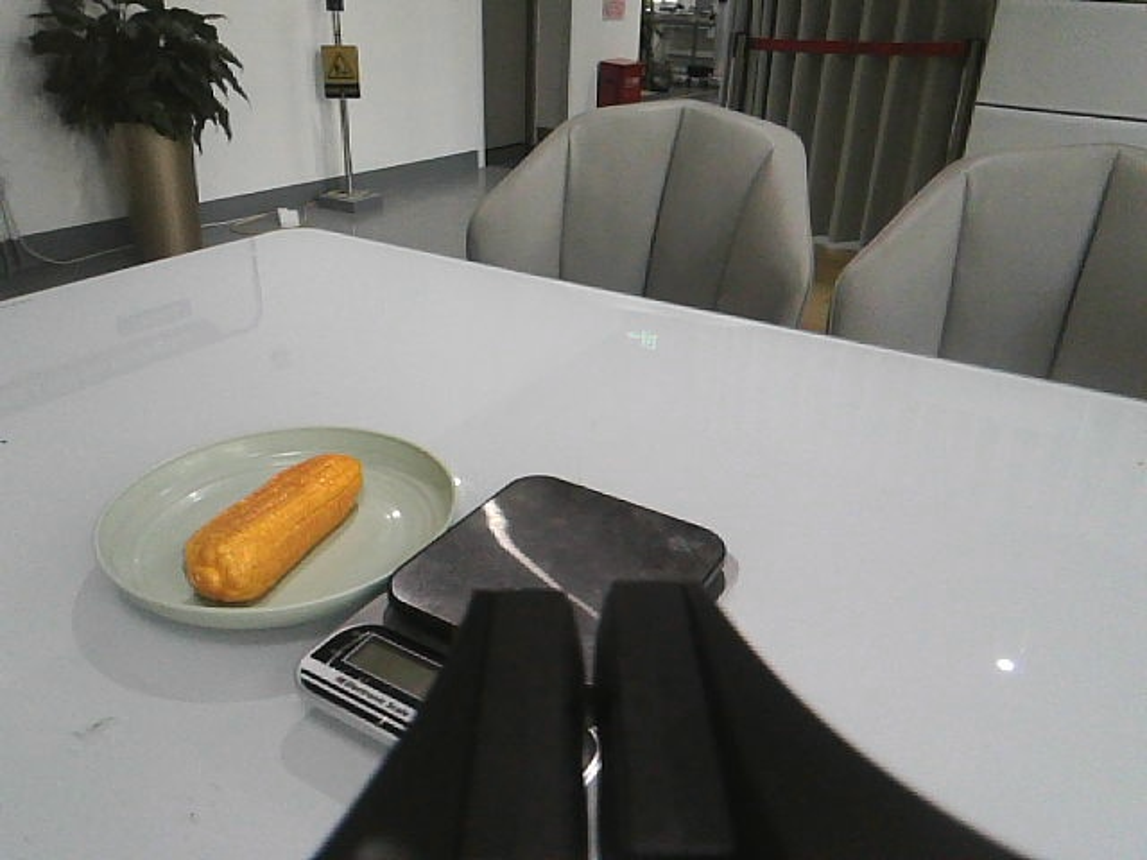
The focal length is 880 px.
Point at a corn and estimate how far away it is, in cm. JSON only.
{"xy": [248, 547], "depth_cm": 45.2}
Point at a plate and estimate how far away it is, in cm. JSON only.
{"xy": [146, 527], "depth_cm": 51.7}
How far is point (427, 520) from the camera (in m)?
0.531
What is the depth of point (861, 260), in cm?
105.7
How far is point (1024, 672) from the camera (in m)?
0.449
